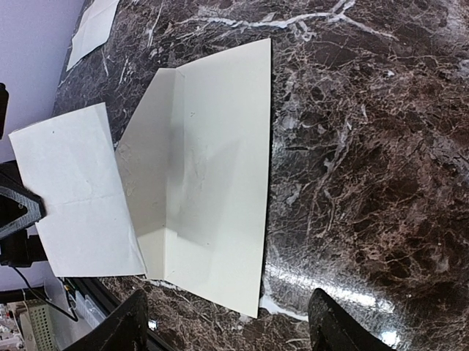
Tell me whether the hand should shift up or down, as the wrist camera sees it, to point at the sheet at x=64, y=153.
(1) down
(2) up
2
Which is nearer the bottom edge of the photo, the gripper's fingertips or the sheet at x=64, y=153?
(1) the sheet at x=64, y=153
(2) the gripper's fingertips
2
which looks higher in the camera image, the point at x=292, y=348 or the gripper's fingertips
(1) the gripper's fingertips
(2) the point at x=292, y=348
1
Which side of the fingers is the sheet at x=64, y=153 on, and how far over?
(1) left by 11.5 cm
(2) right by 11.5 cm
1
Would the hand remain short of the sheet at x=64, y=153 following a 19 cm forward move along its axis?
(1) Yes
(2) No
2
